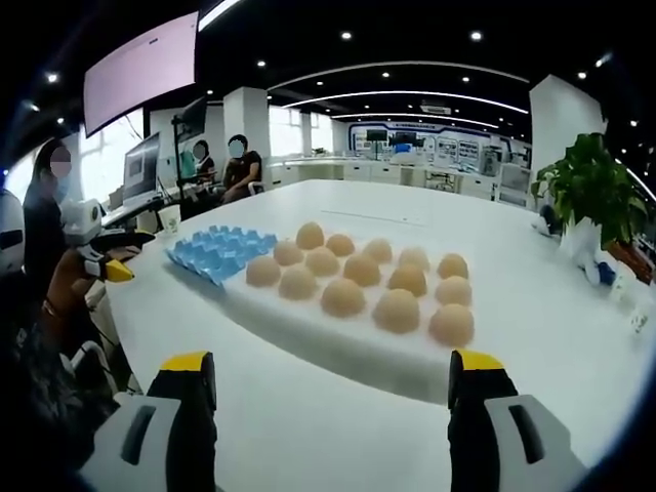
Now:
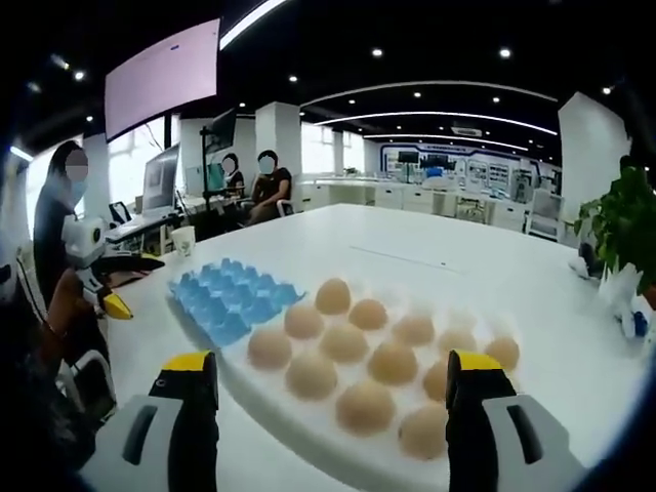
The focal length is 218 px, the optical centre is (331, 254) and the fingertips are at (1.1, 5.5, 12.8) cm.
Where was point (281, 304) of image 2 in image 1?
[267, 248]
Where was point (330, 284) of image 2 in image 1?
[307, 227]
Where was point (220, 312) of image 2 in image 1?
[216, 260]
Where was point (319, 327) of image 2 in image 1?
[300, 256]
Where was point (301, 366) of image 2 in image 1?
[290, 280]
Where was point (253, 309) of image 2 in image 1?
[245, 254]
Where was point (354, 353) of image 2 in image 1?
[330, 269]
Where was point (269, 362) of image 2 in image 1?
[263, 281]
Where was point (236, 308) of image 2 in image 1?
[230, 254]
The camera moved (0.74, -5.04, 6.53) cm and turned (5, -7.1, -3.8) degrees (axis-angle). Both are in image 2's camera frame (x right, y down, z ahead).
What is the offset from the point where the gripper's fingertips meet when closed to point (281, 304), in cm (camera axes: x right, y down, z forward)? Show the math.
Same point in image 1: (267, 248)
Lens distortion: too large to triangulate
Depth: about 26.9 cm
Right of the camera: about -6.4 cm
Down from the camera: about 6.5 cm
From the fingertips = (right, down, depth) - fingertips = (-6.4, 6.5, 26.9) - (1.1, 5.5, 12.8) = (-7.5, 1.0, 14.1) cm
If I closed now, would that point be between the fingertips? no
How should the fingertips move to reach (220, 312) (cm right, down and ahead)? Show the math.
Same point in image 1: (216, 260)
Lens distortion: too large to triangulate
Depth: about 25.7 cm
Right of the camera: about -14.8 cm
Down from the camera: about 7.7 cm
From the fingertips = (right, down, depth) - fingertips = (-14.8, 7.7, 25.7) - (1.1, 5.5, 12.8) = (-15.9, 2.2, 12.9) cm
If I closed now, would that point be between the fingertips? no
